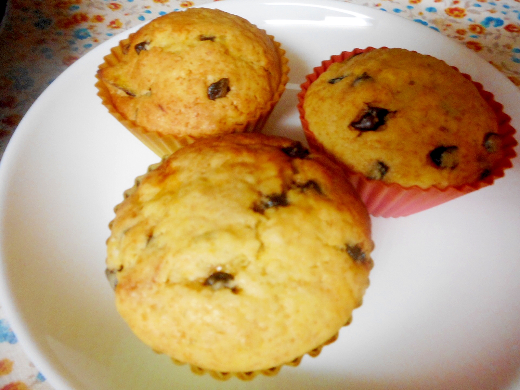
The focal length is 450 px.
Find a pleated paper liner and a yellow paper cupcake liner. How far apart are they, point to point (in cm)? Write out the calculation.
Pleated paper liner: at (396, 192), depth ≈ 14.3 cm
Yellow paper cupcake liner: at (173, 140), depth ≈ 15.6 cm
Gap across the image ≈ 7.5 cm
Depth gap = 15.6 - 14.3 = 1.3 cm
Distance = √(gap across the image² + depth gap²) = √(7.5² + 1.3²) = 7.6 cm
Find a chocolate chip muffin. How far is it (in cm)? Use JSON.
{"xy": [240, 254], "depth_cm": 11.6}
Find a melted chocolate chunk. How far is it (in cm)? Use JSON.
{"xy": [370, 119], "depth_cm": 14.3}
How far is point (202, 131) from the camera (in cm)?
15.4
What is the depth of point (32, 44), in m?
0.225
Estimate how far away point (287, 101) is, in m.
0.190
